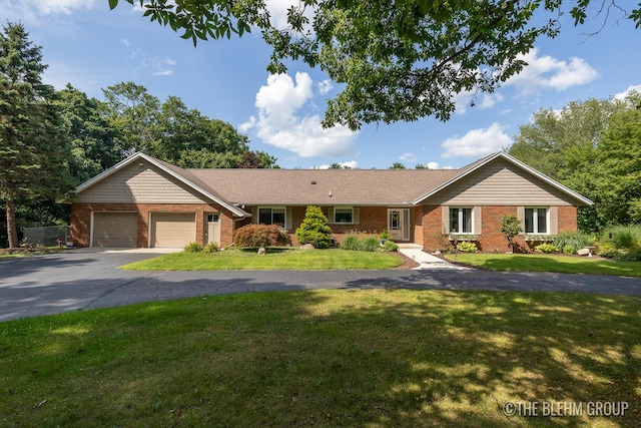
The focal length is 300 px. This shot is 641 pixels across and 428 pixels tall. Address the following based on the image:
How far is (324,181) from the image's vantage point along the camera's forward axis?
22.9 meters

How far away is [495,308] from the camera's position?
242 inches

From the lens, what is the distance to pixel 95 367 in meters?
3.65

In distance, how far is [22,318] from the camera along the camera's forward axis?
18.6 ft

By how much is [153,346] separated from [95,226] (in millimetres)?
18141

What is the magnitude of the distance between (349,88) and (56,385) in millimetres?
8006

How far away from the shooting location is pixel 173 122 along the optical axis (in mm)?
40469

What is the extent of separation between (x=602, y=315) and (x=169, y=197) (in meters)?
19.4

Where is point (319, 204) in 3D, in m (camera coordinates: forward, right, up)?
(19.89, -0.03, 0.61)

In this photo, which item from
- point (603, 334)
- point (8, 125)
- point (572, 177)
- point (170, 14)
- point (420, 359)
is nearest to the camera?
point (170, 14)

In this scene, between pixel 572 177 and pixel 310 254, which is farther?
pixel 572 177

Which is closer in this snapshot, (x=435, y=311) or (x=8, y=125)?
(x=435, y=311)

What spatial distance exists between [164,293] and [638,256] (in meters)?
19.1

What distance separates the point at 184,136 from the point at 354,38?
3855 cm

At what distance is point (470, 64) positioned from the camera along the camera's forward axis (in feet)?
24.1

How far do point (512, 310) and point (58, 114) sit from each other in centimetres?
2591

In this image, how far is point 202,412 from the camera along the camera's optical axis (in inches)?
110

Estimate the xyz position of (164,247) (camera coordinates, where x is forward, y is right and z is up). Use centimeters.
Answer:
(1831, -966, -205)

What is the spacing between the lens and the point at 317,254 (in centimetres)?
1506

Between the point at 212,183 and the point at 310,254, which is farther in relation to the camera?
the point at 212,183

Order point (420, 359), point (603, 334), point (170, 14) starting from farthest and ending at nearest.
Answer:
1. point (603, 334)
2. point (420, 359)
3. point (170, 14)

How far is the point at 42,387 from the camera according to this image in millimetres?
3217

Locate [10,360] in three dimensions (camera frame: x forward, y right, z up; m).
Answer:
(3.87, -4.07, -1.92)
